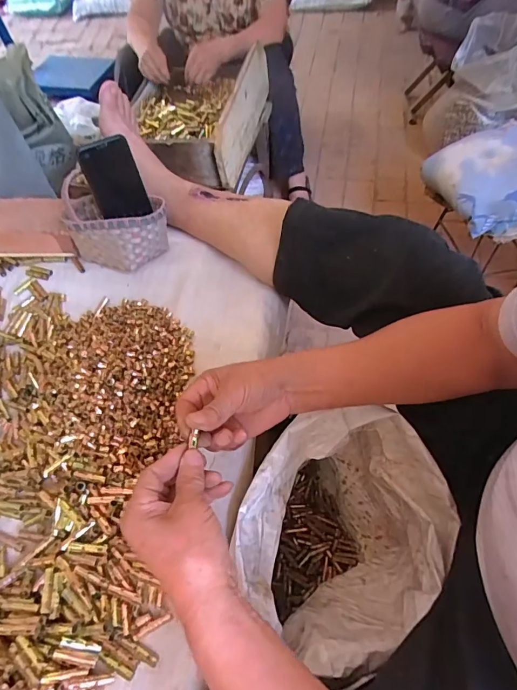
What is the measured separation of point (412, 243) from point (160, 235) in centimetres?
36.6

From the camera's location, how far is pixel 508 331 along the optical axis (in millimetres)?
374

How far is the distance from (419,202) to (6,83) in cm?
139.9

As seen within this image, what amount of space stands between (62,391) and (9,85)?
104.9 cm

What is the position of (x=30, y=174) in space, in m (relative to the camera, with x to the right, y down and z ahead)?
(-0.493, -0.369, 0.862)

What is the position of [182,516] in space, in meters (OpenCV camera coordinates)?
(-0.060, 0.136, 0.316)

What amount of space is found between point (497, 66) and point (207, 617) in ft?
6.03

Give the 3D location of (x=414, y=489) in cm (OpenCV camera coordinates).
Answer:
(20.6, 19.1, 52.9)

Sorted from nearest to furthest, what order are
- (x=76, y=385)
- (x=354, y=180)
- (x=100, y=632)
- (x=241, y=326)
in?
(x=100, y=632) < (x=76, y=385) < (x=241, y=326) < (x=354, y=180)

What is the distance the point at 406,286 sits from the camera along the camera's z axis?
491 mm

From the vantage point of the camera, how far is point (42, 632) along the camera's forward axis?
1.245 feet

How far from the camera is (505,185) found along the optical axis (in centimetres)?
106.4

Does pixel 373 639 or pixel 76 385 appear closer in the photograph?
pixel 373 639

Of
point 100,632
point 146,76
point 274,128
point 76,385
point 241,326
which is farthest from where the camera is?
point 274,128

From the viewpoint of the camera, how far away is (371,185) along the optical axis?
64.49 inches

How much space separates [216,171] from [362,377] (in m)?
0.68

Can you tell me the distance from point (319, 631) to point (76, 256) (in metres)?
0.63

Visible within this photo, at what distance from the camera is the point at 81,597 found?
0.40m

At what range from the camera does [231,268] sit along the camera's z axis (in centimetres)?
61.6

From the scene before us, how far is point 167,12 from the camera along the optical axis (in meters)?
1.22

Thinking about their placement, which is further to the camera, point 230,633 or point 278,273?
point 278,273

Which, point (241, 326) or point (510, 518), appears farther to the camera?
point (241, 326)

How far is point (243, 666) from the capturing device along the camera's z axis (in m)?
0.27
